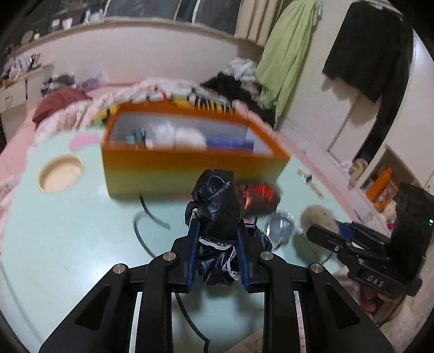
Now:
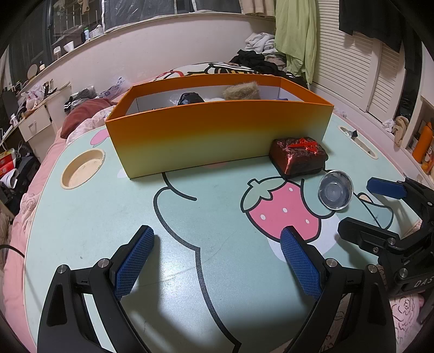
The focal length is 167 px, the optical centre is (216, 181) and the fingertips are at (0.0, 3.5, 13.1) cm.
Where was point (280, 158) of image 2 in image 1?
[240, 199]
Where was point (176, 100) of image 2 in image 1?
[157, 127]
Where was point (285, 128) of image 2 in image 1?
[247, 173]
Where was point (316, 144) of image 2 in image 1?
[271, 190]
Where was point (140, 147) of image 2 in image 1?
[126, 174]
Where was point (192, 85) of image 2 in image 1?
[172, 113]
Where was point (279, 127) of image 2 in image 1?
[242, 172]
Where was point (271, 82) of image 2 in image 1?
[241, 121]
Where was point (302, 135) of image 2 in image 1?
[261, 180]
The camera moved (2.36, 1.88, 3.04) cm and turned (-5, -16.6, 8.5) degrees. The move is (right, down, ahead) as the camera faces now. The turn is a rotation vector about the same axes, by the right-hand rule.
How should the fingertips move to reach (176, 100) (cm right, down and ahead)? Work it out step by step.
In image 1: (157, 127)
Lens distortion: too large to triangulate
Depth ≈ 22.2 cm
Right of the camera ≈ -5.8 cm
Down from the camera ≈ -11.9 cm
Offset = (right, down, depth) - fingertips = (-5.8, -11.9, 22.2) - (0.0, 3.5, 13.1) = (-5.8, -15.4, 9.1) cm
Between the fingers? no
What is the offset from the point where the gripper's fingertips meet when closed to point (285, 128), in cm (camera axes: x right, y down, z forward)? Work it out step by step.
In image 1: (247, 173)
Lens distortion: too large to triangulate
Depth ≈ 15.7 cm
Right of the camera ≈ 7.2 cm
Down from the camera ≈ -5.5 cm
Offset = (right, down, depth) - fingertips = (7.2, -5.5, 15.7) - (0.0, 3.5, 13.1) = (7.2, -9.0, 2.6) cm
Between the fingers? no
